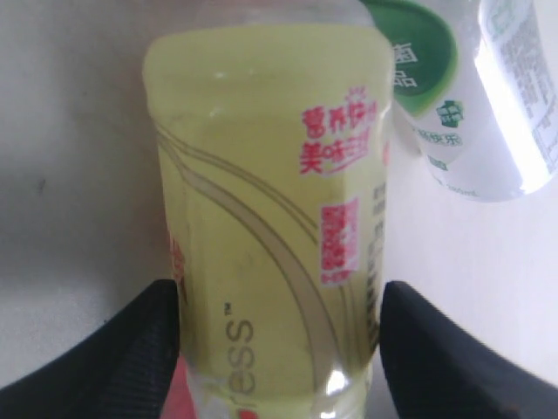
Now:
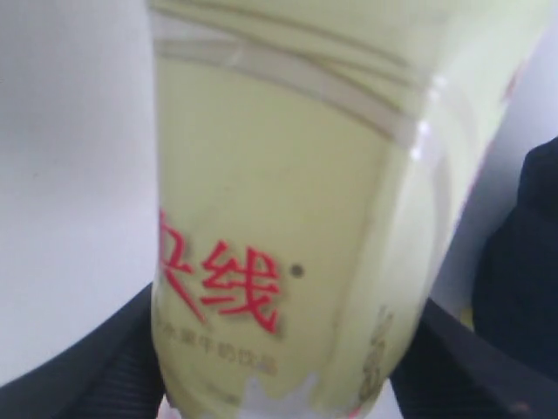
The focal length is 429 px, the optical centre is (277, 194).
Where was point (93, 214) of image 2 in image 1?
out of view
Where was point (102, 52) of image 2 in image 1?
out of view
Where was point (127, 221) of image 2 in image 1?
out of view
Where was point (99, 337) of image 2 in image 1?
on the gripper
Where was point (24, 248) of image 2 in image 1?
out of view
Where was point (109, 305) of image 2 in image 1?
out of view
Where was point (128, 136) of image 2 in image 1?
out of view
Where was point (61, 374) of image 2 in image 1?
on the gripper
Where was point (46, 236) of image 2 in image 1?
out of view
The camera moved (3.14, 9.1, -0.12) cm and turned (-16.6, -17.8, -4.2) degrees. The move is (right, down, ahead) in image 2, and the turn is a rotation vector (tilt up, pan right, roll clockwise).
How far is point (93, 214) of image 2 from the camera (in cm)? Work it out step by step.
Same point in image 1: out of view, so can't triangulate
Depth ≈ 19.2 cm
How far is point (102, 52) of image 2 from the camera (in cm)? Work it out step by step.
Same point in image 1: out of view, so can't triangulate
Depth ≈ 16.2 cm
